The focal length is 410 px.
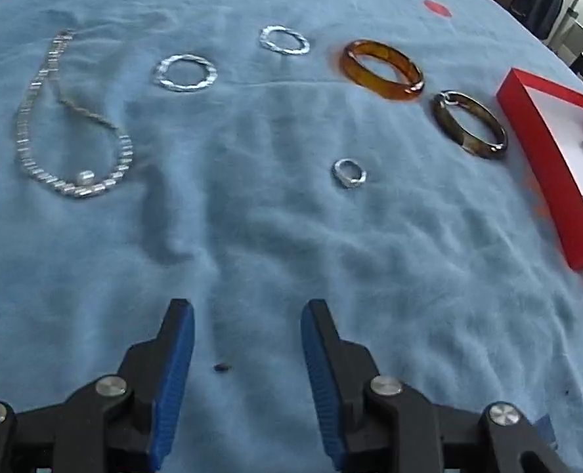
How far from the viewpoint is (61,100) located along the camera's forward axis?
217mm

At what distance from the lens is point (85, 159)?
0.201 metres

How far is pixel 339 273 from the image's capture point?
0.205m

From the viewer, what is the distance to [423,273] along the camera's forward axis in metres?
0.217

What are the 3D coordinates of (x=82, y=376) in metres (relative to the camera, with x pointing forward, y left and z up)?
(0.151, 0.089, -0.063)

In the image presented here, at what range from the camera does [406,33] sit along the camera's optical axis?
384mm

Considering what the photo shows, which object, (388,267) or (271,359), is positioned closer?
(271,359)

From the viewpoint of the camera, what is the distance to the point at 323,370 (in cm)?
9.4

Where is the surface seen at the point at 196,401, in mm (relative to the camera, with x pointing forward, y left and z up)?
(159, 39, -71)

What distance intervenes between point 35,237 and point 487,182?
0.963ft

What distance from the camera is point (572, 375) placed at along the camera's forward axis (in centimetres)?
20.7

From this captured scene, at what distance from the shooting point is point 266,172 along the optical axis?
0.746 ft

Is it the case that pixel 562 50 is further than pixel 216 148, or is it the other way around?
pixel 562 50

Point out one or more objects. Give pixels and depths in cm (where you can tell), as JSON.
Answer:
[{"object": "blue patterned bedspread", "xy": [255, 235], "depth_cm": 20.6}, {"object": "amber translucent bangle", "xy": [383, 69]}, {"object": "small silver ring", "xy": [349, 174]}, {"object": "silver chain necklace", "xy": [71, 130]}, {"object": "dark tortoiseshell bangle", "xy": [469, 123]}]

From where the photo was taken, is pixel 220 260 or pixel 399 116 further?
pixel 399 116

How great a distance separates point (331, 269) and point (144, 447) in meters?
0.149

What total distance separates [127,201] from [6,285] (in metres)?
0.077

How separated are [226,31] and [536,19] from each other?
176.0 cm
